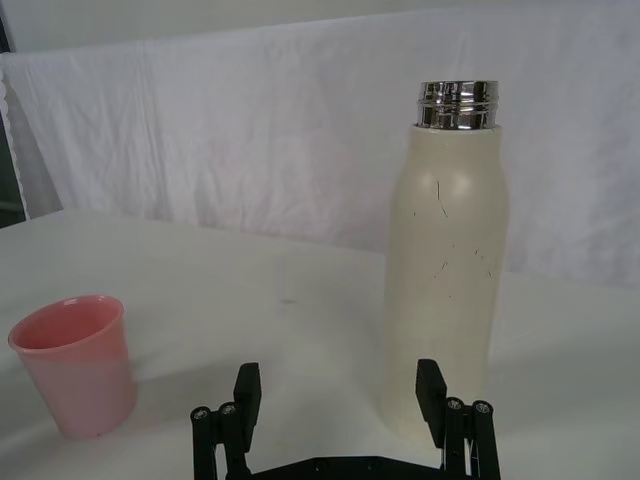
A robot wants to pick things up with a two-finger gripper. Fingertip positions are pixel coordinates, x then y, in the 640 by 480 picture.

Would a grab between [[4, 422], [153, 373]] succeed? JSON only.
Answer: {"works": false, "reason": "slips"}

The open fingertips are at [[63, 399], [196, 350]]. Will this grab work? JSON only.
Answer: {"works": false, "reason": "slips"}

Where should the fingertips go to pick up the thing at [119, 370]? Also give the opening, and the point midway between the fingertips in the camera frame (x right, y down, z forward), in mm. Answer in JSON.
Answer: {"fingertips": [[1, 382], [144, 331]], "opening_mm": 90, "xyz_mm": [-176, 78, 280]}

